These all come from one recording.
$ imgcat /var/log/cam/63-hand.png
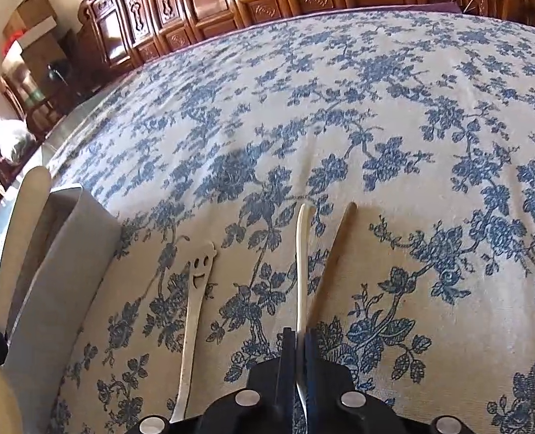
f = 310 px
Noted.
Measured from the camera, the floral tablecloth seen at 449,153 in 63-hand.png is 6.9 inches away.
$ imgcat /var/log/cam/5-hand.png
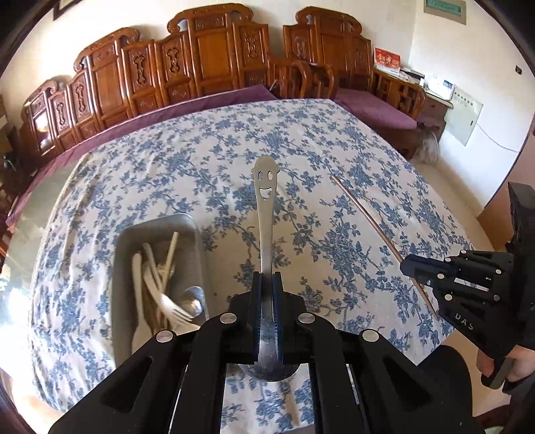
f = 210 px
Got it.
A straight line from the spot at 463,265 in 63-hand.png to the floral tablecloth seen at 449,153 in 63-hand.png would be 3.4 inches long.
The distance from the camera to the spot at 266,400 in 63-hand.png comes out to 2.9 inches.
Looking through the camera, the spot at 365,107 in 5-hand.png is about 34.3 inches away.
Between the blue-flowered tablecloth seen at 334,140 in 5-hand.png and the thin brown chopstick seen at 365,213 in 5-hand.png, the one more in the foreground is the thin brown chopstick.
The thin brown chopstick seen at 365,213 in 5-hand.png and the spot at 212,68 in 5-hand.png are 48.0 inches apart.
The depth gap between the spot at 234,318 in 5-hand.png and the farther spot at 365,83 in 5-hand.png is 42.0 inches.
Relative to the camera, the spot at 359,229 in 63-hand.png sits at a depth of 6.3 inches.
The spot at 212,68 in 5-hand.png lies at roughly 36.5 inches from the camera.
